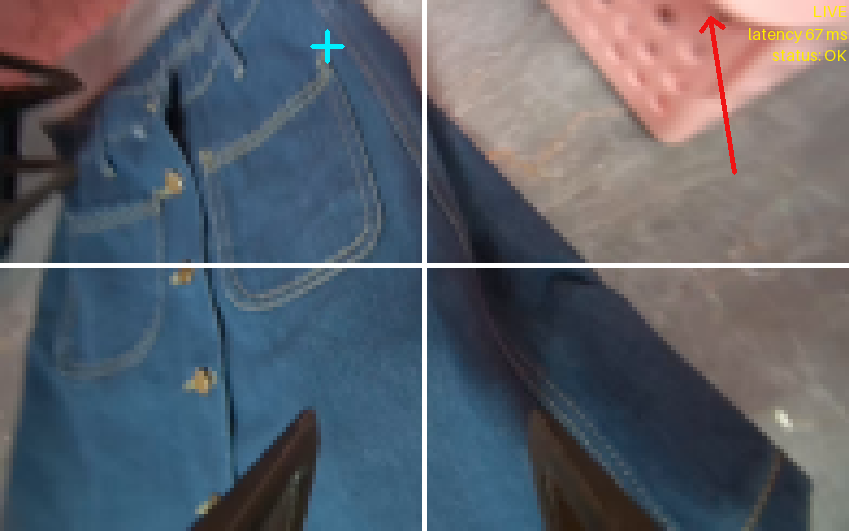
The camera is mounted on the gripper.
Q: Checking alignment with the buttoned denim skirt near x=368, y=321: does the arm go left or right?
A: From the hand's current position, the buttoned denim skirt near x=368, y=321 is to the left.
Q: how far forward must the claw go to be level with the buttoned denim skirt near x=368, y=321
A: Only counting the approach direction, the buttoned denim skirt near x=368, y=321 is forward of the fingertip plane by 6.1 centimetres.
